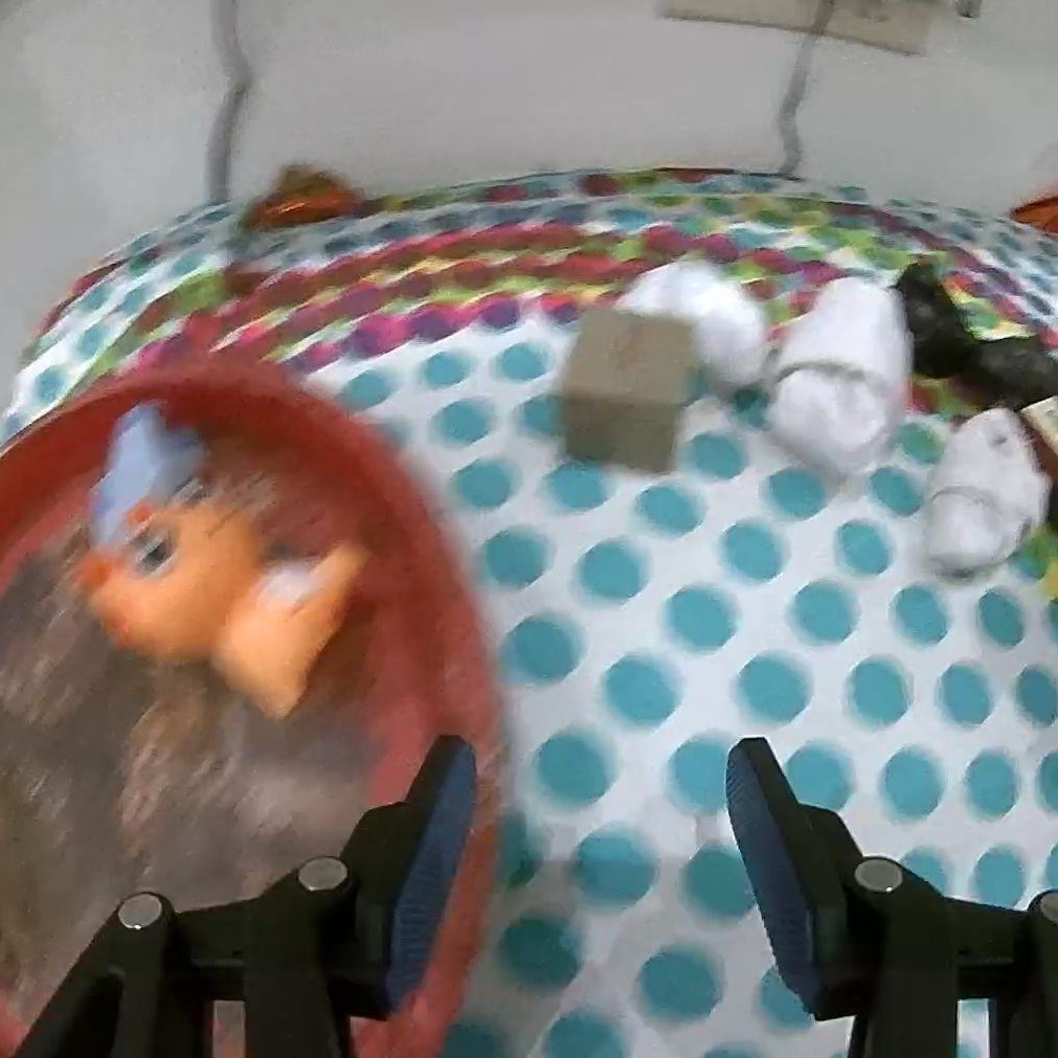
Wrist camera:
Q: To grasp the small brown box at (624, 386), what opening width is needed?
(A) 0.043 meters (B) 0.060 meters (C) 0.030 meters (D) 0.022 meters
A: A
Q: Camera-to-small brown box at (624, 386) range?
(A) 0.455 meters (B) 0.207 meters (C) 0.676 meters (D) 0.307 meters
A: B
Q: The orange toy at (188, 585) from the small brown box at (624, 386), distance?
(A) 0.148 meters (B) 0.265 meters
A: A
